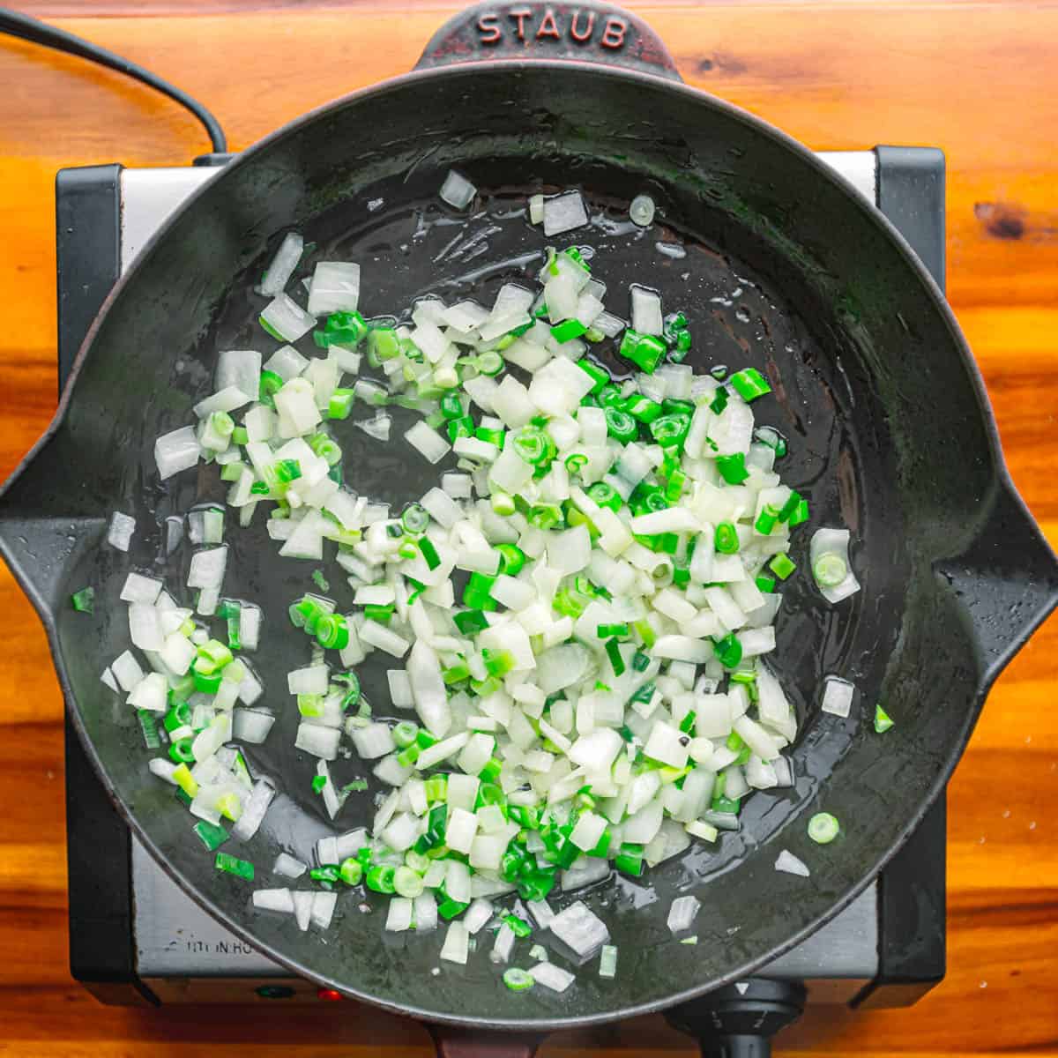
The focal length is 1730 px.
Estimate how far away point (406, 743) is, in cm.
51.5
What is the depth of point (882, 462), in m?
0.525
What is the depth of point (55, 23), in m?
0.544
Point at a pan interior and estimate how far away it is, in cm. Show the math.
Location: (739, 312)
Endpoints: (249, 157), (901, 830)
Apparent size = √((901 - 249)² + (830 - 157)²) = 937 px
Actual size ≈ 28.0 cm
Depth = focal length · actual size / apparent size = 1730 · 28.0 / 937 = 51.7 cm
